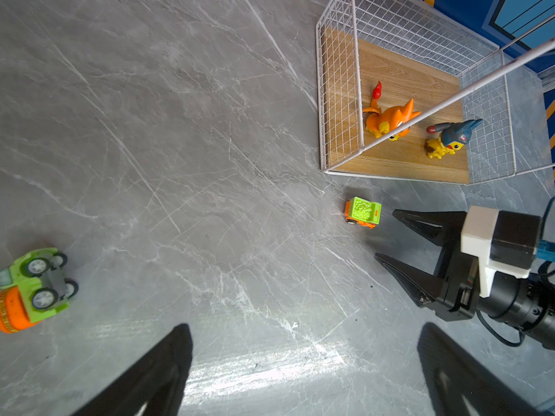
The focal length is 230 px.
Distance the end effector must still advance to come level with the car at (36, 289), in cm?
6.4

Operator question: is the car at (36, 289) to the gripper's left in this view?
yes

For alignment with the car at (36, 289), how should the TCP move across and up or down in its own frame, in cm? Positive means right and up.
(-19.1, -3.8)

